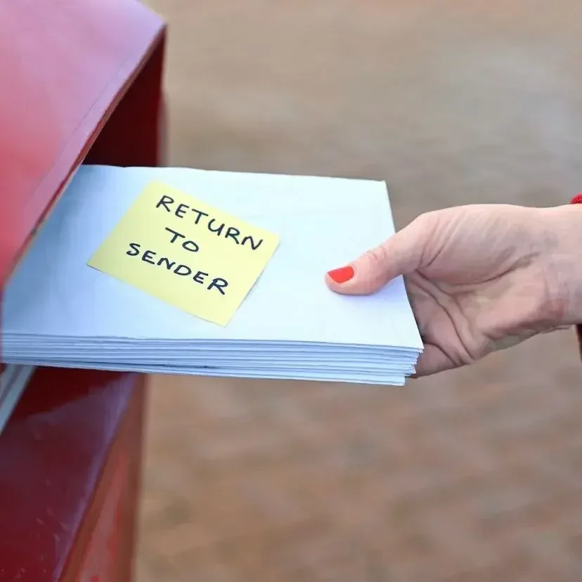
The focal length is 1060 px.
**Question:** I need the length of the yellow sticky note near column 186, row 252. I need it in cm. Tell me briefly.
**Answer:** Approximately 7.6 centimeters.

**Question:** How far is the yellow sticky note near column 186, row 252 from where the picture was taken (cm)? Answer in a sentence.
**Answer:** I'd say 52.0 centimeters.

